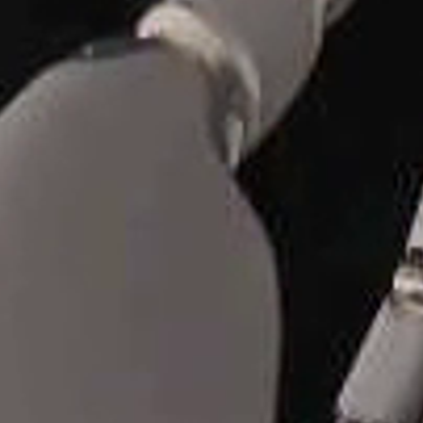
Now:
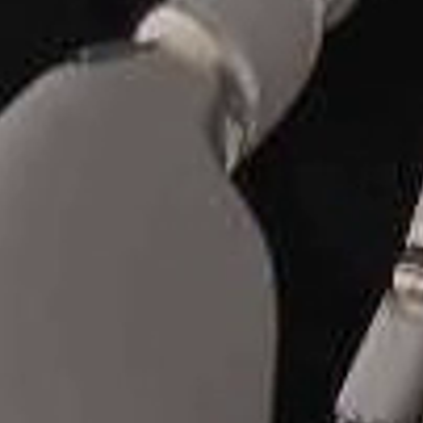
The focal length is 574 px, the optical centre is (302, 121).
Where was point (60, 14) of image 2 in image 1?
[65, 36]
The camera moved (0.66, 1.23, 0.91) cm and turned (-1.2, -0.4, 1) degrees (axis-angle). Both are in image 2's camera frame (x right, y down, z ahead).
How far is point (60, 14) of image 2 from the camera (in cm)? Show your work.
In image 1: (65, 36)
Lens distortion: too large to triangulate
Depth ≈ 68.8 cm
